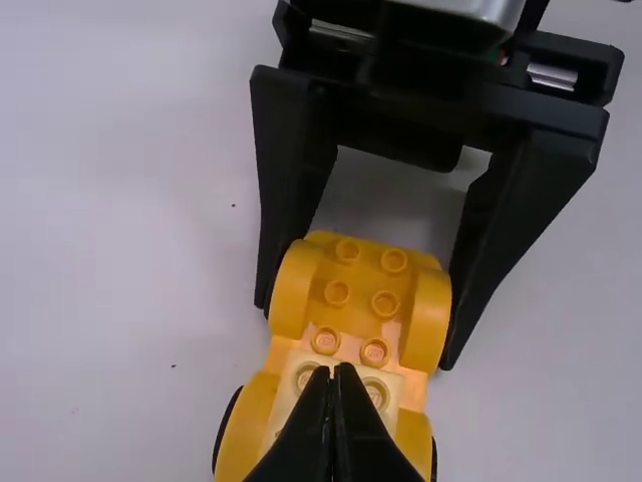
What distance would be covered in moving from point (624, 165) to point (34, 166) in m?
0.269

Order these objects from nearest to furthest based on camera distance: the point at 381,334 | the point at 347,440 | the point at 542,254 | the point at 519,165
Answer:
1. the point at 347,440
2. the point at 519,165
3. the point at 381,334
4. the point at 542,254

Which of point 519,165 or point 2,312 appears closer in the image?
point 519,165

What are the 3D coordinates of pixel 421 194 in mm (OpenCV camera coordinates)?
(40, -22, 171)

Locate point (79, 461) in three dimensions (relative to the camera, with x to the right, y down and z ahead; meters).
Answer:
(-0.079, 0.069, 0.123)

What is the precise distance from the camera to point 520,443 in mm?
127

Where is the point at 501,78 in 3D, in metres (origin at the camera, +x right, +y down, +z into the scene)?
(0.046, -0.044, 0.104)

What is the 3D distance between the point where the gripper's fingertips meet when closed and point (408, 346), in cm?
3.3

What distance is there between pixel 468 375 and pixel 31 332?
158mm

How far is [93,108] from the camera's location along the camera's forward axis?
7.46 inches

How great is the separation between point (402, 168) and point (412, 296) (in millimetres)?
74

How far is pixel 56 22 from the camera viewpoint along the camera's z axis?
21.8 centimetres

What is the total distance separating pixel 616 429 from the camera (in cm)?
13.0

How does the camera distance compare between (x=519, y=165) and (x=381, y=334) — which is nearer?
(x=519, y=165)

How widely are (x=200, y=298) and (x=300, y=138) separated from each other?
0.074 metres

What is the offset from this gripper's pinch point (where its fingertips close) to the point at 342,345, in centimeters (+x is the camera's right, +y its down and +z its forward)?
(0.4, -0.3, 2.8)

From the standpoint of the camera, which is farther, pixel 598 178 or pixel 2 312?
pixel 598 178

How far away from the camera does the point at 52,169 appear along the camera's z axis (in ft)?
0.568

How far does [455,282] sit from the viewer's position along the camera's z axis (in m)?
0.125

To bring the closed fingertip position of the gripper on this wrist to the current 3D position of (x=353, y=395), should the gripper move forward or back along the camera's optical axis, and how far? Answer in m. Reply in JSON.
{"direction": "back", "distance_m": 0.020}

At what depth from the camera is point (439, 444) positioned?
127 millimetres

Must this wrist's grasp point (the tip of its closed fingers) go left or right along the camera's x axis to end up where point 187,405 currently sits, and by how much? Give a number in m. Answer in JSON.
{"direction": "left", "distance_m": 0.048}

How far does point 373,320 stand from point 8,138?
188mm

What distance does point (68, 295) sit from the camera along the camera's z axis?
147mm

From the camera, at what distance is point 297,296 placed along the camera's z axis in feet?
0.399

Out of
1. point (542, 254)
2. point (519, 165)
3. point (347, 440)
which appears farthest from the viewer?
point (542, 254)
